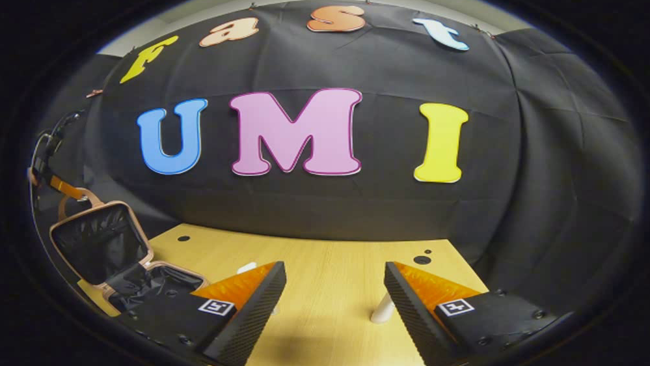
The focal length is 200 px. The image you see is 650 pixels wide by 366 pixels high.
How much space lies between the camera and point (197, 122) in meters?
0.505

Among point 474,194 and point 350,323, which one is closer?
point 350,323

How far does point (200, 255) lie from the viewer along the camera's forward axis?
52.4 cm

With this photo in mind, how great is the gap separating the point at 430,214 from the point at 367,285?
335 millimetres

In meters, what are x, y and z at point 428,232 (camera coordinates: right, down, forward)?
(0.366, 0.190, 0.606)

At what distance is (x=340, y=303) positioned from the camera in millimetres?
383

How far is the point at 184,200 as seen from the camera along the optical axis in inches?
24.83

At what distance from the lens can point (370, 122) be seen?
499 mm

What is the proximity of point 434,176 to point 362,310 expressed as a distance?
1.548ft

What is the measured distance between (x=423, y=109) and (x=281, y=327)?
0.720 metres

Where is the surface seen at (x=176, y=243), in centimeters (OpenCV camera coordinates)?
(-59.9, 24.9, 56.5)

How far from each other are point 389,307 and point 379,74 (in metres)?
0.627

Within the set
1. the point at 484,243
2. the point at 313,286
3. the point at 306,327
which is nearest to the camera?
the point at 306,327

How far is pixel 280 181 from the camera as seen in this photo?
57.7cm

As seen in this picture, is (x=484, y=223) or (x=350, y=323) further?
(x=484, y=223)

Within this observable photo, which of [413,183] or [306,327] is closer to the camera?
[306,327]

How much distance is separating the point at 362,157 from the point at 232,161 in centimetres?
38.8

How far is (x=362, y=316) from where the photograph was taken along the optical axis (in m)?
0.333

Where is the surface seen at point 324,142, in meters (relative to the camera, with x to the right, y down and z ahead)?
(-0.002, -0.125, 0.525)

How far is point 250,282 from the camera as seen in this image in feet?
0.341

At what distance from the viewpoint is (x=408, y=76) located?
438 mm

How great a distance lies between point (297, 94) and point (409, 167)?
0.391 m

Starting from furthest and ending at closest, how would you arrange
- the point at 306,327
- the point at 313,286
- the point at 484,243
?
the point at 484,243 > the point at 313,286 > the point at 306,327
